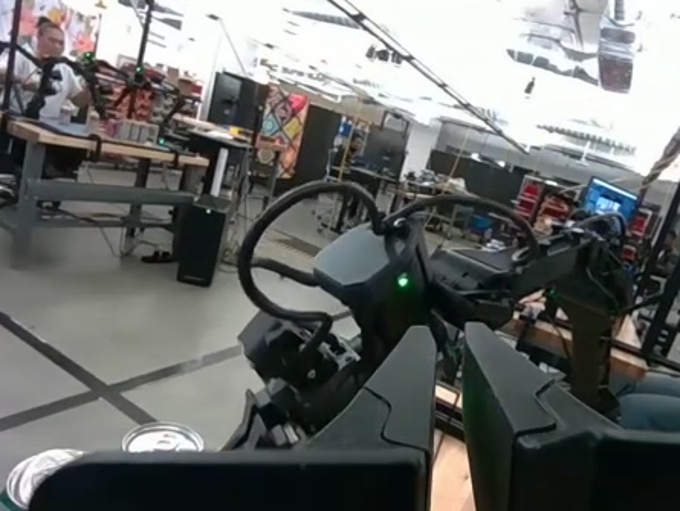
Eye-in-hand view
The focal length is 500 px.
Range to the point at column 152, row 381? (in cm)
Approx. 240.8 centimetres

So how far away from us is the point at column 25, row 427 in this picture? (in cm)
Approx. 188.3 centimetres

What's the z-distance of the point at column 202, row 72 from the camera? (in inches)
Approx. 208.1 inches

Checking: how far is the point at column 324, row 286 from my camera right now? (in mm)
Approx. 332 millimetres

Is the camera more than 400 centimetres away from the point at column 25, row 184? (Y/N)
N

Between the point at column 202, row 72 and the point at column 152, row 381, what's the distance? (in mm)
Approx. 3830 millimetres

